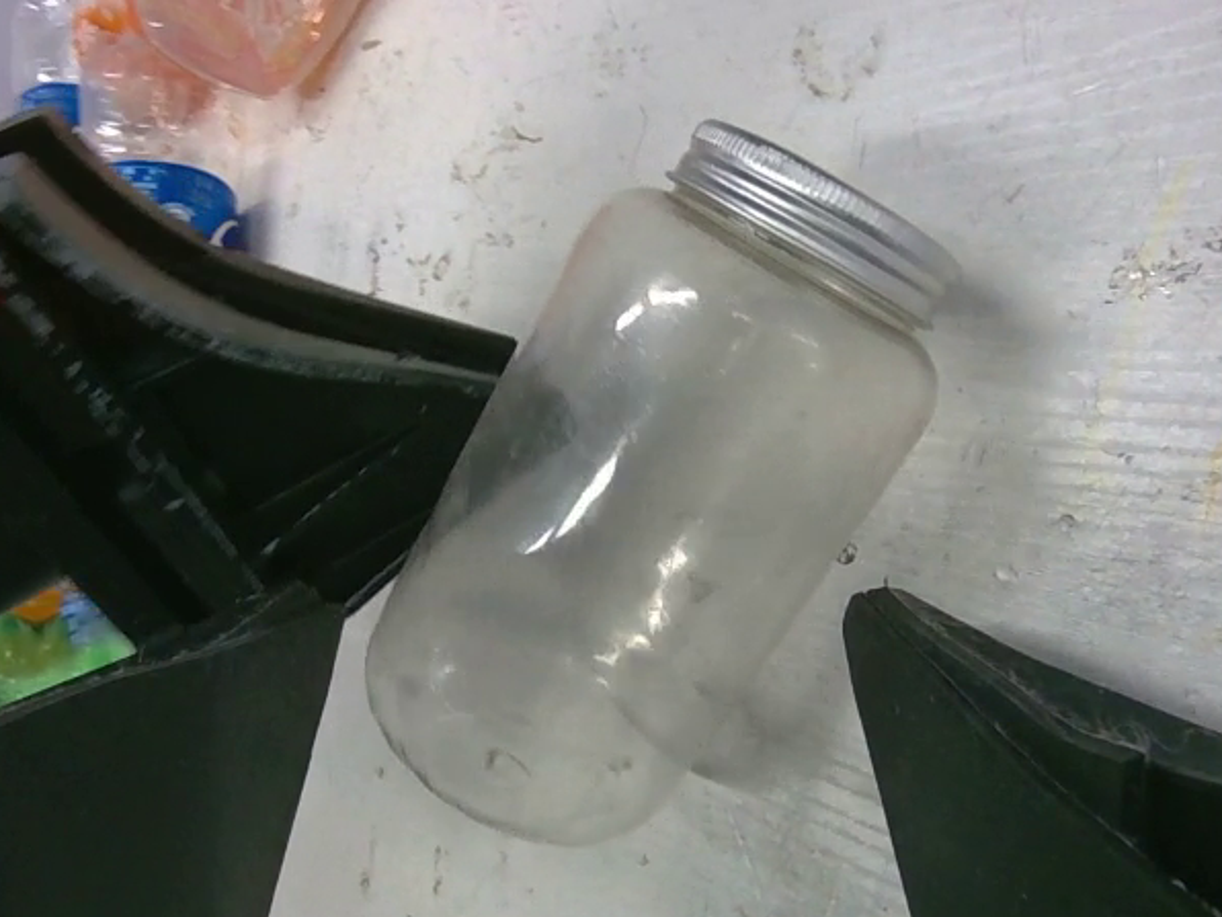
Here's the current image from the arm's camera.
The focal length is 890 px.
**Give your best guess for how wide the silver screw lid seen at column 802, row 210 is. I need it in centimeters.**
Around 1.2 cm, I'd say.

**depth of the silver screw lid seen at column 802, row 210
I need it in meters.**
0.136 m from the camera.

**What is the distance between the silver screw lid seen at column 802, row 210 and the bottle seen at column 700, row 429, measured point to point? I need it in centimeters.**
approx 3.7 cm

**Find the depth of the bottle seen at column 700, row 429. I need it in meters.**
The depth is 0.142 m.

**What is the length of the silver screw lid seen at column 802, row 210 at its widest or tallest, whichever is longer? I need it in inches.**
It's about 1.9 in long.

